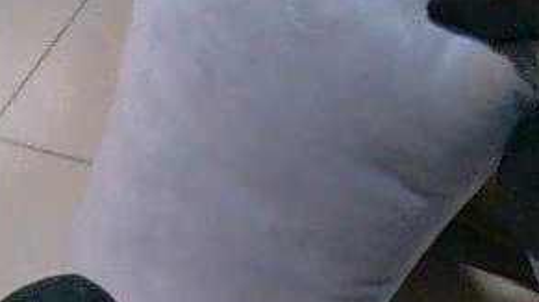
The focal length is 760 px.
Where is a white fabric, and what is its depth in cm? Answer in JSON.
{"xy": [302, 130], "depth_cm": 37.3}
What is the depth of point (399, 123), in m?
0.35
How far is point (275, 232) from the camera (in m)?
0.41
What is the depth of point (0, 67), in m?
0.77
